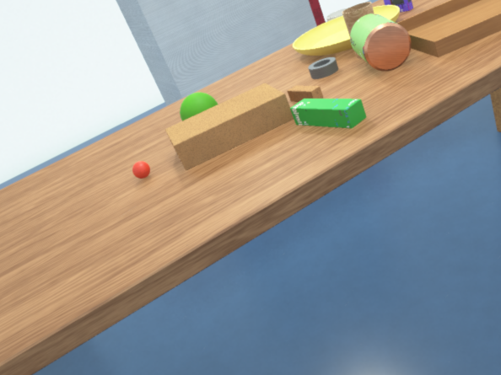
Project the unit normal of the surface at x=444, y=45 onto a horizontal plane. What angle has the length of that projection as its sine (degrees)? 90
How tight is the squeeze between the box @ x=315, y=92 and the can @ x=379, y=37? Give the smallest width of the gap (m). 0.082
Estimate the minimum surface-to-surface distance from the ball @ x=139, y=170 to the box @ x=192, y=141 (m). 0.046
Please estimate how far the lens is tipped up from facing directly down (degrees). 66
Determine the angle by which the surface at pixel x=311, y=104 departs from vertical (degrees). 89
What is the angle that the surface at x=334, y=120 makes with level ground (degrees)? 90
